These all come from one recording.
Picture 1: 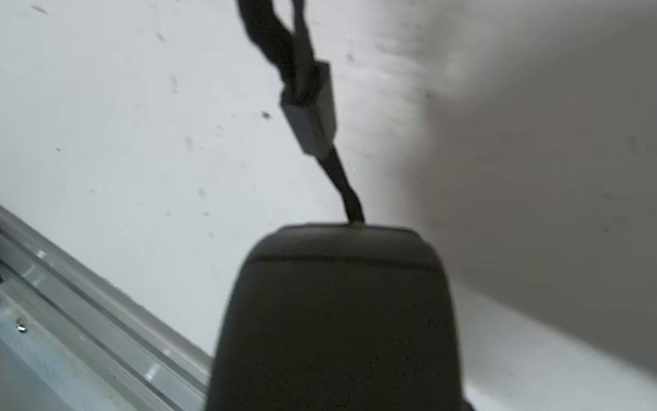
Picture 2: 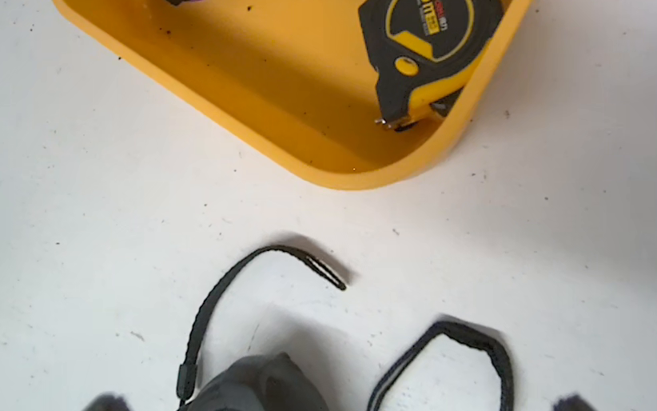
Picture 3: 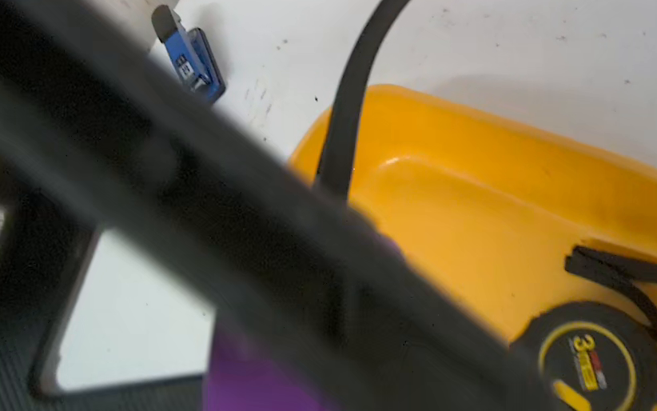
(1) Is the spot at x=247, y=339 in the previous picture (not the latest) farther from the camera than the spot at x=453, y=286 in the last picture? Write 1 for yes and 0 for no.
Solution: 0
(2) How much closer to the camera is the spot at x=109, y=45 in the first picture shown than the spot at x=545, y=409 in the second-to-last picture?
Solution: 7.1 cm
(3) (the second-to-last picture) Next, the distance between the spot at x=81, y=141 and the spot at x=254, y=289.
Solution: ~14.8 cm
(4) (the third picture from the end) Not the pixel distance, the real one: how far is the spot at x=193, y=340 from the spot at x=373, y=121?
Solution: ~13.8 cm
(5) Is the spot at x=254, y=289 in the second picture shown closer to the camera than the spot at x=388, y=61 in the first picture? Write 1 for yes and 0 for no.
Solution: 0
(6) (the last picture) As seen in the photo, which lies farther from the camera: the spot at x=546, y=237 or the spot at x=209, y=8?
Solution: the spot at x=209, y=8
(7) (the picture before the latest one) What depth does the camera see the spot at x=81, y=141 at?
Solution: ~33.2 cm
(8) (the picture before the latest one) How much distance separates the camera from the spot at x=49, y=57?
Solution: ~35.0 cm
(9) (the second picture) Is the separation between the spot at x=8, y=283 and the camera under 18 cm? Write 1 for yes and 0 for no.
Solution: 0
